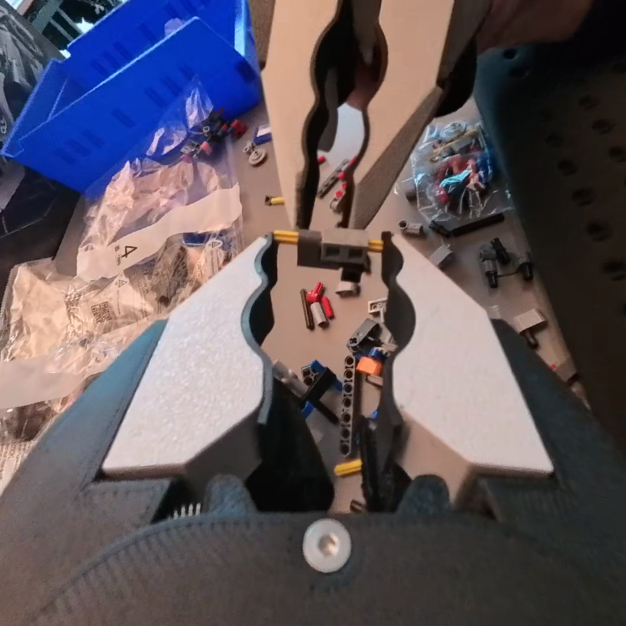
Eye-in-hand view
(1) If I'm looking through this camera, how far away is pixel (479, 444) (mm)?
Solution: 66
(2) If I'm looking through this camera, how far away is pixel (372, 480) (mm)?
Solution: 198
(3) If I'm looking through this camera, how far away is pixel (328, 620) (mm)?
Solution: 47
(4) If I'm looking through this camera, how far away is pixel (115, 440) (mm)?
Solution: 70
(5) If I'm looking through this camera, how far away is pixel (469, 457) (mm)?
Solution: 64
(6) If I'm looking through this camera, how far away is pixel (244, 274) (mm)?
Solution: 109
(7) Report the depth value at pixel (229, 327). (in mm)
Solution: 92
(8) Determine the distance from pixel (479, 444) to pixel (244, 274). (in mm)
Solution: 72
